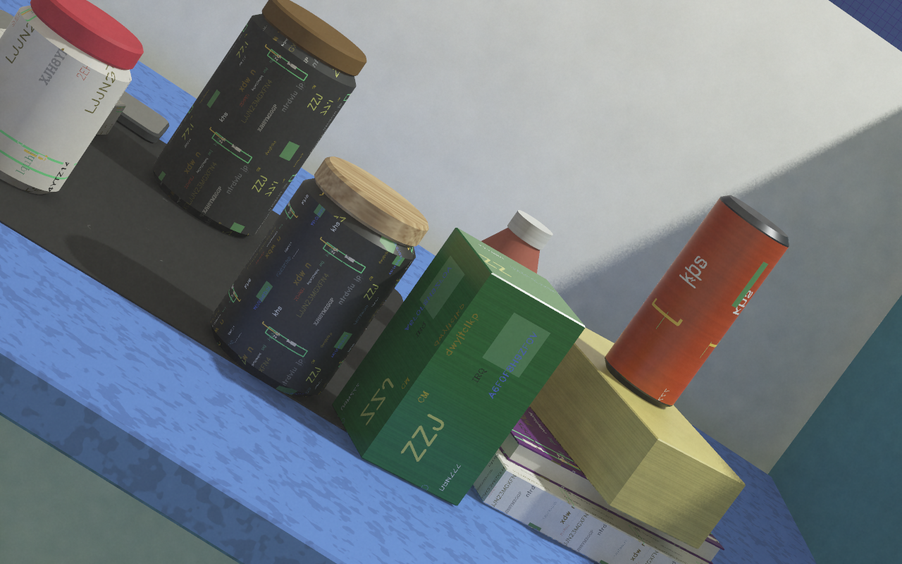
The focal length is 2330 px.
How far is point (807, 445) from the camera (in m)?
2.00
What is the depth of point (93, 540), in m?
2.06
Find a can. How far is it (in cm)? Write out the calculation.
Pixel: (696, 302)
Edge pixels: (631, 391), (760, 213)
Size in pixels = sqrt((760 - 631)^2 + (391 - 213)^2) = 220 px
Physical size: about 13.7 cm
Depth = focal length * physical size / size in pixels = 2330 * 13.7 / 220 = 145.1 cm
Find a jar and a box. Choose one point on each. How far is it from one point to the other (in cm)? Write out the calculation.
Jar: pixel (318, 278), depth: about 130.7 cm
Box: pixel (456, 367), depth: about 130.7 cm
Difference across the image: about 9.2 cm
Depth difference = 130.7 - 130.7 = 0.0 cm
Distance = sqrt(difference across the image^2 + depth difference^2) = sqrt(9.2^2 + 0.0^2) = 9.2 cm
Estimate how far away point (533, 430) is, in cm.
145.0
